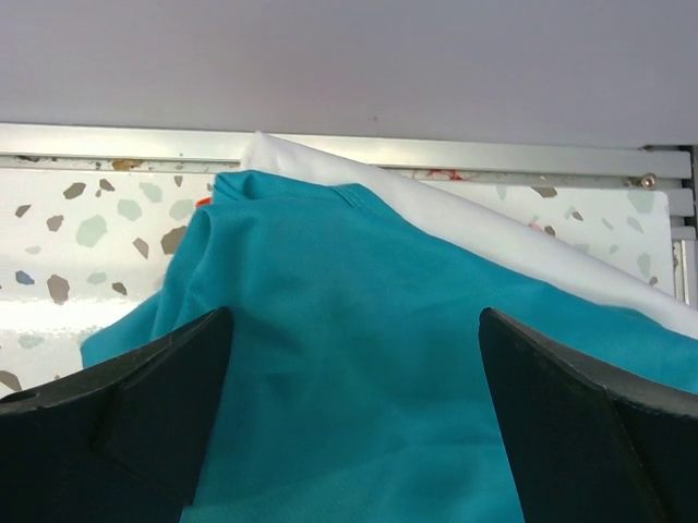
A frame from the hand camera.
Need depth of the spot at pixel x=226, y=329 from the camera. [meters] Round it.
0.14 meters

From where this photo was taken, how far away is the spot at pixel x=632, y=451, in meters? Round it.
0.07 meters

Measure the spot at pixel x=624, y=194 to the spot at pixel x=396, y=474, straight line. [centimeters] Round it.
26 centimeters

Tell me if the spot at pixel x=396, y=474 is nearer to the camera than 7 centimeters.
no

